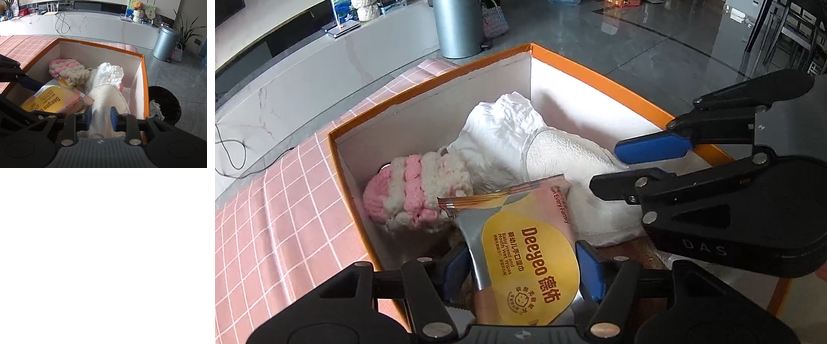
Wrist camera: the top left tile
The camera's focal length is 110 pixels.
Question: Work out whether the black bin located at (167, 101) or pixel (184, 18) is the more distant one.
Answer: pixel (184, 18)

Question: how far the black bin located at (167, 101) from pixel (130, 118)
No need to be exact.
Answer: about 61 cm

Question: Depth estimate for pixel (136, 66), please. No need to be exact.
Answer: about 27 cm

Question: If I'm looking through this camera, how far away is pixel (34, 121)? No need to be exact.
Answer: about 10 cm

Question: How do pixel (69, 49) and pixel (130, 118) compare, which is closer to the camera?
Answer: pixel (130, 118)

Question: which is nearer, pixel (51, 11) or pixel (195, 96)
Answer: pixel (195, 96)

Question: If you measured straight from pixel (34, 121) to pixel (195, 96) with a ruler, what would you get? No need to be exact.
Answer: about 133 cm

